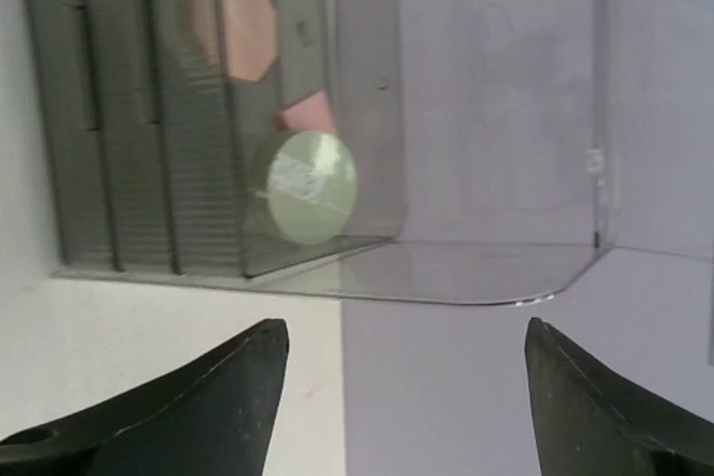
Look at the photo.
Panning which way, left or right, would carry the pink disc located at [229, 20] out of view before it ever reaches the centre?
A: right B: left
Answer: A
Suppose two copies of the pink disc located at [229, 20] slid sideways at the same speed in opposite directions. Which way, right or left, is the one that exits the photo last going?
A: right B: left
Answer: A
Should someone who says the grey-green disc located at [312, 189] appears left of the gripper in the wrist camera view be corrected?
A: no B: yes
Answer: A
